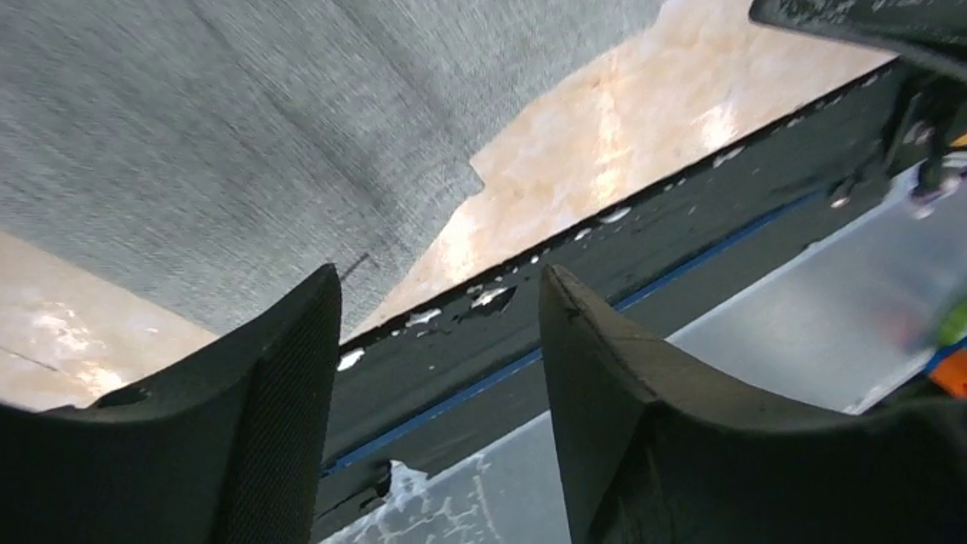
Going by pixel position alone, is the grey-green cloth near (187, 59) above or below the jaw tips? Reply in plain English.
In the photo, the grey-green cloth near (187, 59) is above the jaw tips.
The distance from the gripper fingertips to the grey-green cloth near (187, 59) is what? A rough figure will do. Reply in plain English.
approx 8 centimetres
